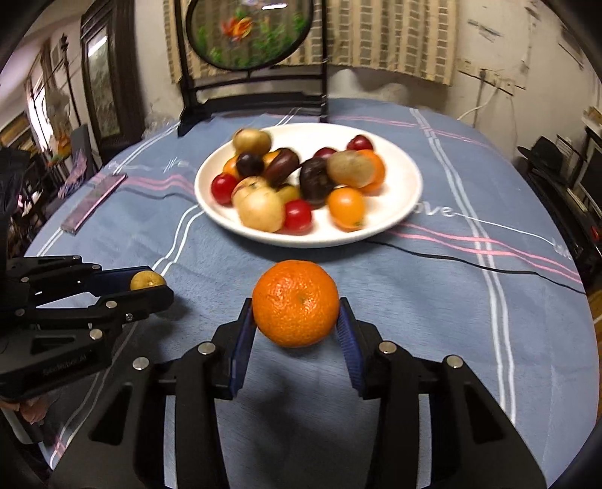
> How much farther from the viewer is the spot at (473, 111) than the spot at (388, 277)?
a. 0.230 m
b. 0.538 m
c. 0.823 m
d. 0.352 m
b
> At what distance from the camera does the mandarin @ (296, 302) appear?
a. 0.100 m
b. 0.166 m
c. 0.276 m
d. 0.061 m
a
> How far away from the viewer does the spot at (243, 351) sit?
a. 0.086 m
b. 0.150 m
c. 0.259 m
a
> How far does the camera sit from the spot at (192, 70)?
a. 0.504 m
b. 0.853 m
b
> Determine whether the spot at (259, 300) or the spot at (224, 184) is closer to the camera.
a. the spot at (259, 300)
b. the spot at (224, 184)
a
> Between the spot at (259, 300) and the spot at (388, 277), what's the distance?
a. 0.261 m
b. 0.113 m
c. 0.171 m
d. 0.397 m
b
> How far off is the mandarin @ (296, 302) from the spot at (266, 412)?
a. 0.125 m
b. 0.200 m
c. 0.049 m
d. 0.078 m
d
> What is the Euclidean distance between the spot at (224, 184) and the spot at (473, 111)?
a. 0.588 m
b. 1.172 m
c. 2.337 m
b
